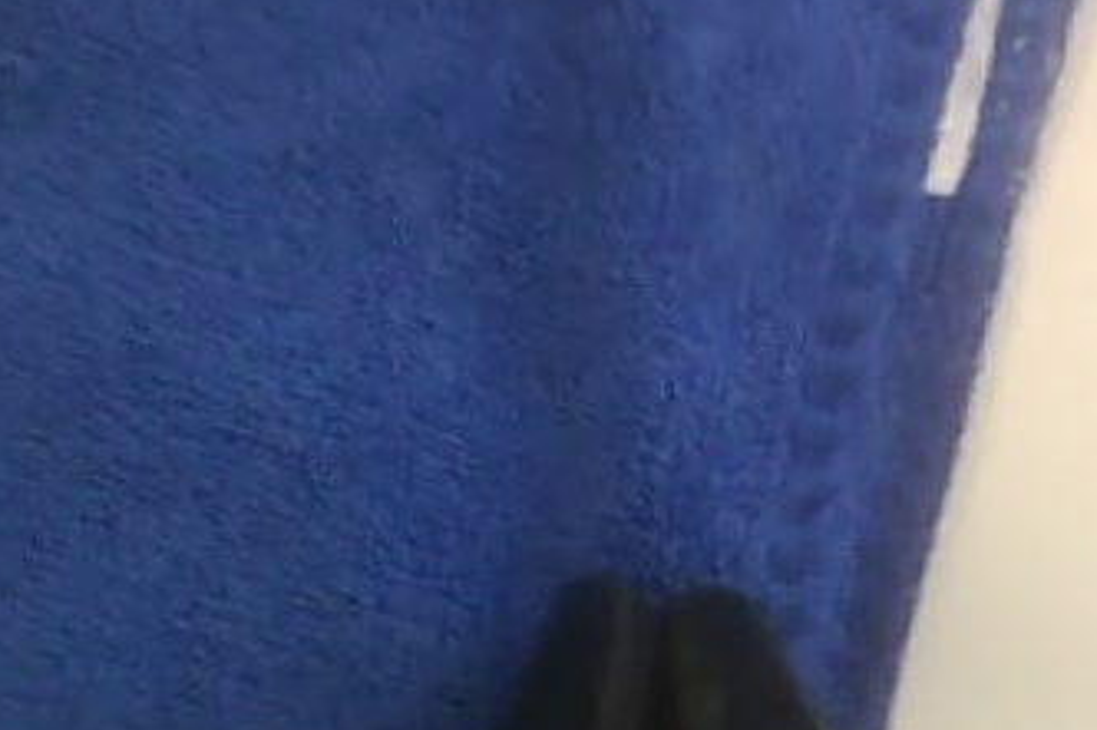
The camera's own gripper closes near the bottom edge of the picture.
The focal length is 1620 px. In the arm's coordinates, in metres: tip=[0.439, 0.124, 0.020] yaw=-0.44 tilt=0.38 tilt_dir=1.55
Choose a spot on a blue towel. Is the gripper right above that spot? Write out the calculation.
Blue towel: at (275, 61)
Going straight down, the gripper lands at: (654, 684)
Offset right in the image ≈ -0.032 m
Offset up in the image ≈ 0.048 m
Image right, in the arm's axes = (cos(yaw), sin(yaw)) = (cos(-0.44), sin(-0.44)) = (0.905, -0.426)
Image up, in the arm's axes = (-sin(yaw), cos(yaw)) = (0.426, 0.905)
Move = offset right × image right + offset up × image up = -0.032 × (0.905, -0.426) + 0.048 × (0.426, 0.905) = (-0.009, 0.057) m
Goal = tip + move = (0.439, 0.124) + (-0.009, 0.057) = (0.430, 0.181) m
Length of the move = √((-0.009)² + 0.057²) = 0.058 m
Lined up (within 0.02 m)? 0.058 ≥ 0.02, so no
